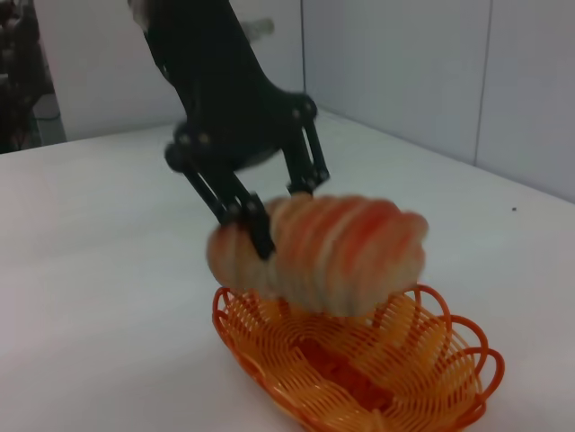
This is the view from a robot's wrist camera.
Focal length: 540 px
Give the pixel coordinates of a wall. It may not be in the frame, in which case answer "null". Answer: [432, 72]
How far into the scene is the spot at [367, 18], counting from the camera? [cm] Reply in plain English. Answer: Somewhere near 78.7 centimeters.
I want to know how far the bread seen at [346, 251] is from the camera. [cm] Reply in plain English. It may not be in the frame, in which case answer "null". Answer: Its depth is about 24.2 centimeters.
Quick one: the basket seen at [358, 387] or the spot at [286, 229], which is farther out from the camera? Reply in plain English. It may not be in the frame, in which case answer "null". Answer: The basket seen at [358, 387], I'd say.
